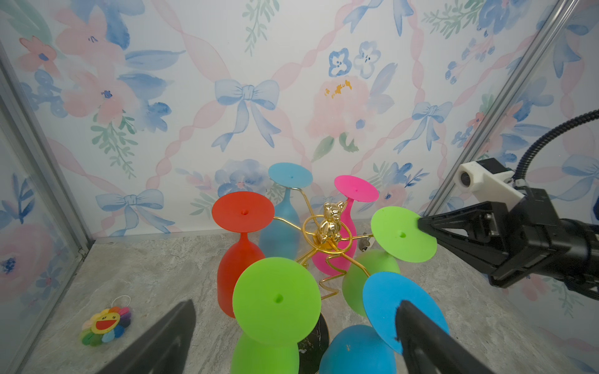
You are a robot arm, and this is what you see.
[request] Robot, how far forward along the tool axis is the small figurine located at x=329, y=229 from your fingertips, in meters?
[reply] I'd say 0.15 m.
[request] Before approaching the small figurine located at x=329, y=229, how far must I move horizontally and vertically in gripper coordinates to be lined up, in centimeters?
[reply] The sideways and vertical offset from the gripper's axis to the small figurine located at x=329, y=229 is 5 cm right and 7 cm down.
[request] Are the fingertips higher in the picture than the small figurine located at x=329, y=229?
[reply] No.
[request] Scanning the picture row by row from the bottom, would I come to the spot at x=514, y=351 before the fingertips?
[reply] Yes.
